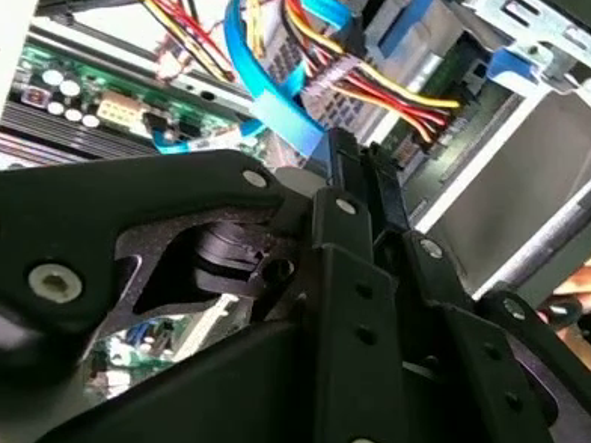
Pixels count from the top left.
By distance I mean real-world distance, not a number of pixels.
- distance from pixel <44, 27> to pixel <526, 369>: 29 centimetres
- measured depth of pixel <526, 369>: 11 centimetres
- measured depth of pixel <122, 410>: 7 centimetres
